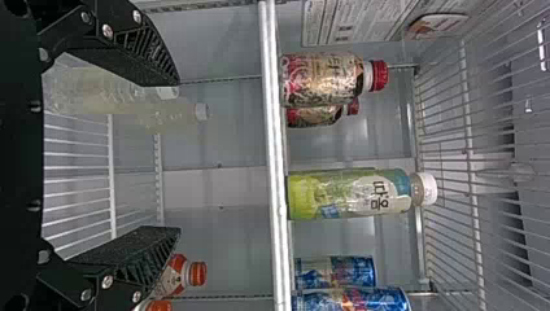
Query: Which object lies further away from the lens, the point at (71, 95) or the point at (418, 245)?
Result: The point at (418, 245)
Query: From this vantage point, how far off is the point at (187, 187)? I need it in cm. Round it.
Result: Approx. 63 centimeters
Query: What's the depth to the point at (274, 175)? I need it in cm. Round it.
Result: Approx. 27 centimeters
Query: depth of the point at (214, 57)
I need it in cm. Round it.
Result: Approx. 49 centimeters
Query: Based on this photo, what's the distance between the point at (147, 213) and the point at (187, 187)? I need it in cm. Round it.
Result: Approx. 10 centimeters
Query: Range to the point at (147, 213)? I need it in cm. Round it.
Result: Approx. 61 centimeters
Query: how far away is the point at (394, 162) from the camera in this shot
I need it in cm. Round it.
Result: Approx. 60 centimeters
